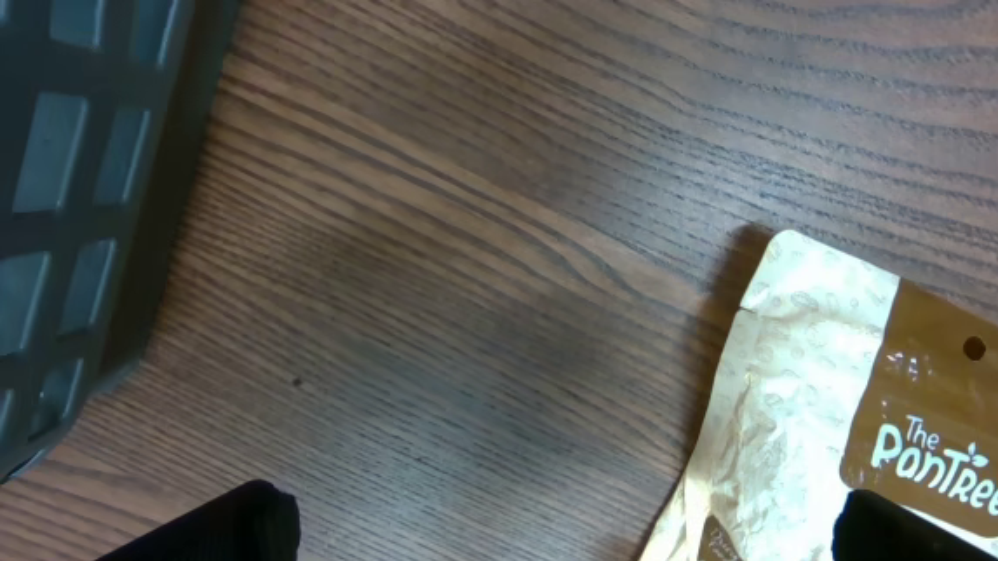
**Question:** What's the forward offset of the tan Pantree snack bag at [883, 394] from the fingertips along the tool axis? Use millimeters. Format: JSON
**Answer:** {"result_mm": 73}

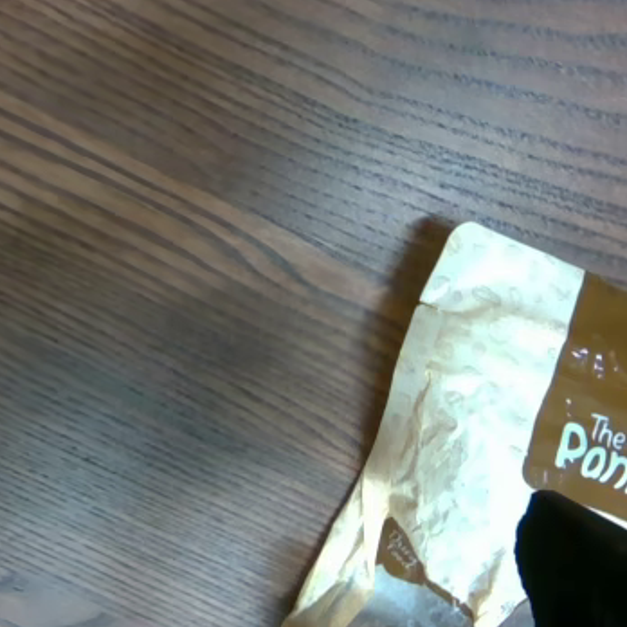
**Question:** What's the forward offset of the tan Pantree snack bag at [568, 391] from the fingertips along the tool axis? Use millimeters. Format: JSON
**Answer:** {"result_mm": 73}

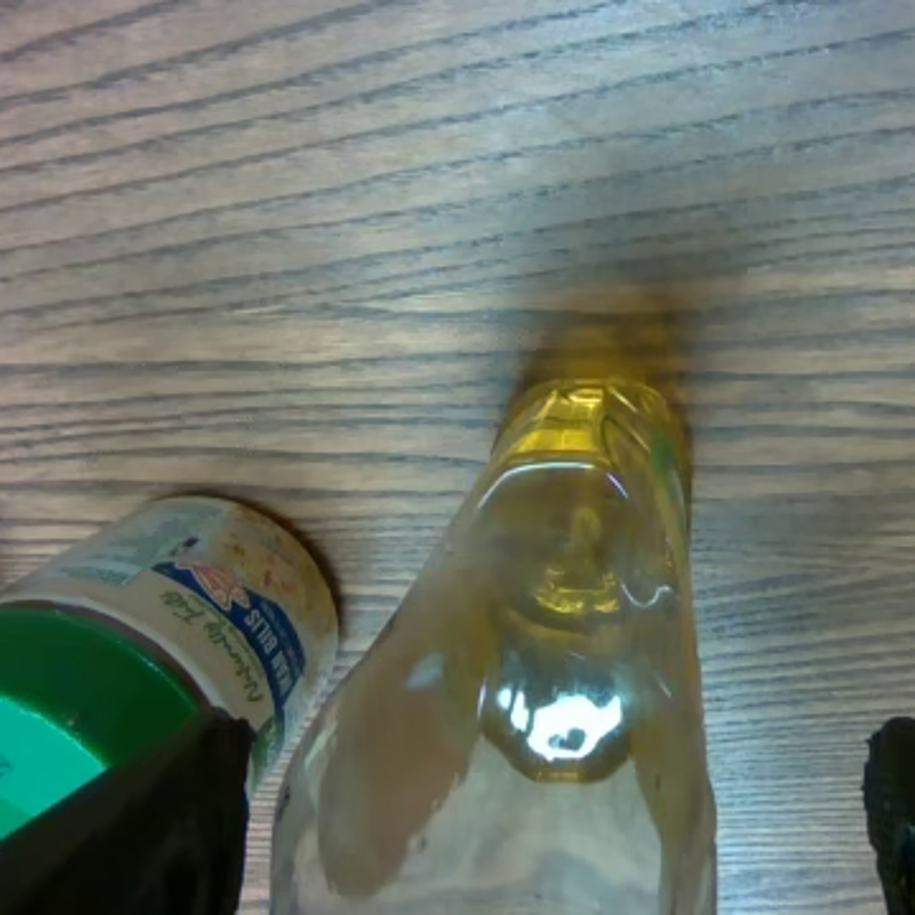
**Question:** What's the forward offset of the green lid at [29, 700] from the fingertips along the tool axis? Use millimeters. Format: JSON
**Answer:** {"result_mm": 29}

